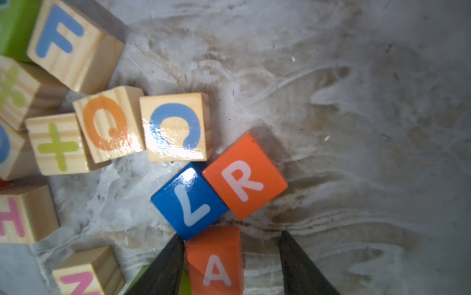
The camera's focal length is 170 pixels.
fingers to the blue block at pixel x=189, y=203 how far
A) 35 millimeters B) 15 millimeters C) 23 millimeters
A
